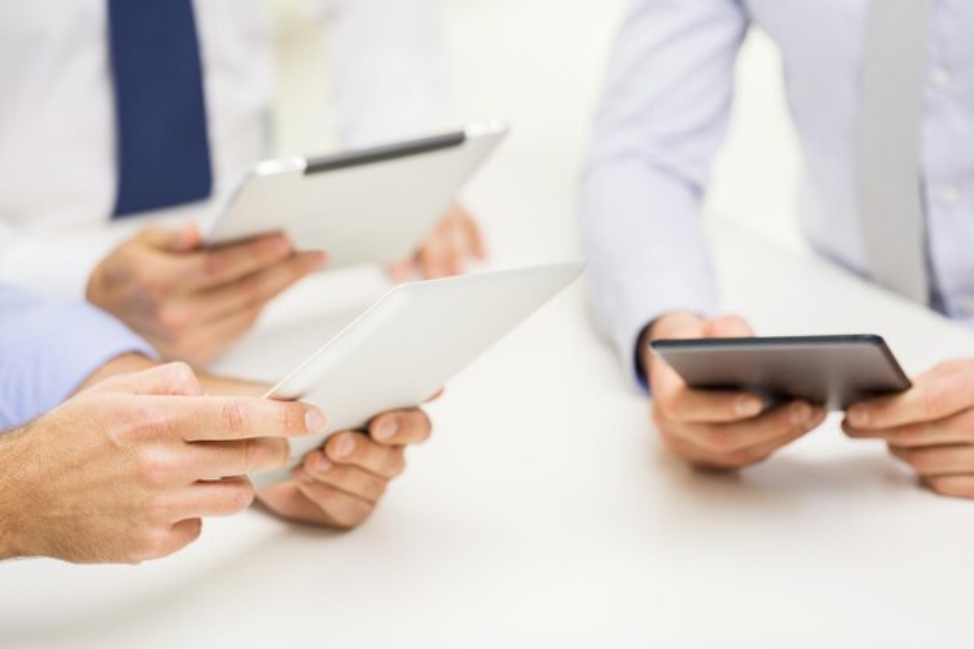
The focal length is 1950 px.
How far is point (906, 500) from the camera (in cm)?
131.8
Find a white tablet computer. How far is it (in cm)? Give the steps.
Location: (413, 346)
Edge pixels: (251, 477), (578, 262)
Span in pixels = √((578 - 251)² + (477 - 262)²) = 391 px
Actual span ≈ 24.1 cm
Depth = focal length · actual span / span in pixels = 1950 · 24.1 / 391 = 120.2 cm
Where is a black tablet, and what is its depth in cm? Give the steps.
Location: (791, 366)
Edge pixels: (654, 350), (906, 375)
Span in pixels = √((906 - 654)² + (375 - 350)²) = 253 px
Actual span ≈ 16.1 cm
Depth = focal length · actual span / span in pixels = 1950 · 16.1 / 253 = 124.1 cm
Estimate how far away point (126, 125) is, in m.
1.79
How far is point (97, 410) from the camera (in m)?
1.20
